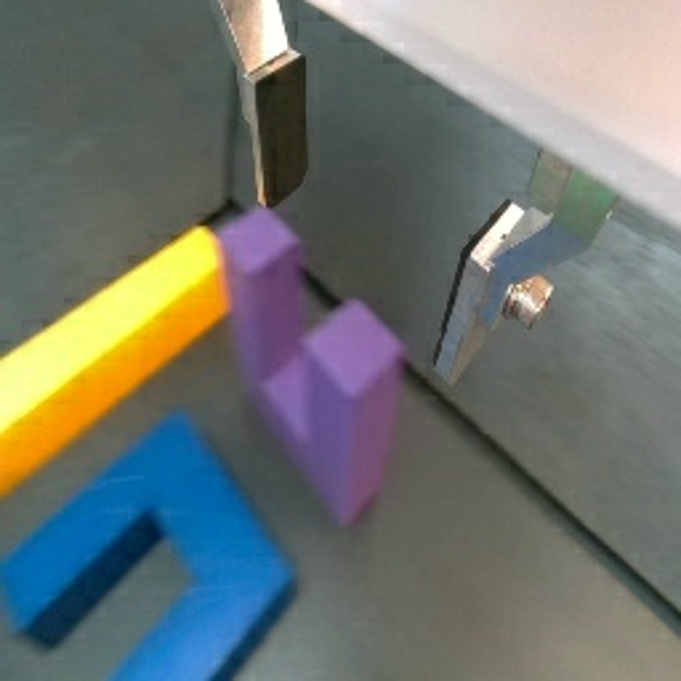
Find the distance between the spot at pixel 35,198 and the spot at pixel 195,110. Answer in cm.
It comes to 13.5 cm.
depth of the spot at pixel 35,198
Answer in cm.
The depth is 29.2 cm.
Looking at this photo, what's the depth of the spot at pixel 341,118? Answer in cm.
Maybe 31.8 cm.
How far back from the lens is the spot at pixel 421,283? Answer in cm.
Close to 28.5 cm.
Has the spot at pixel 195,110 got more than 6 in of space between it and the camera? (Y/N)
Y
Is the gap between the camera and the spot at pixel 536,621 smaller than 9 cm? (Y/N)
N
